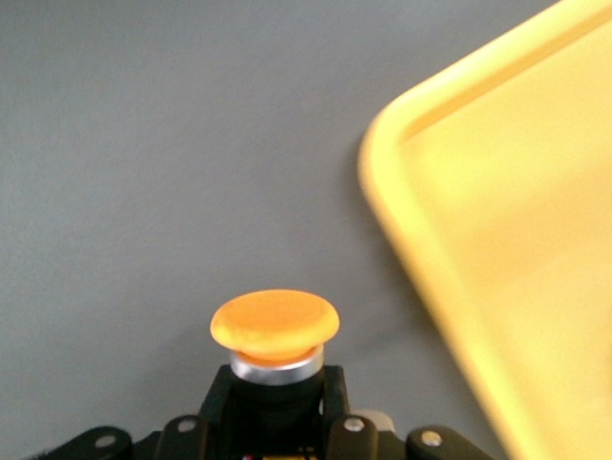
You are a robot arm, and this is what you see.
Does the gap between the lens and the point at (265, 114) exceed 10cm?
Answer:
yep
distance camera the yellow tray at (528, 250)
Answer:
27cm
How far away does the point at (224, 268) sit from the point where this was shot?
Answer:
27cm
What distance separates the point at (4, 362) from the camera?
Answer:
27cm
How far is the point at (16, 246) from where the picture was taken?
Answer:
26cm
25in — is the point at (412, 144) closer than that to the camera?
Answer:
yep
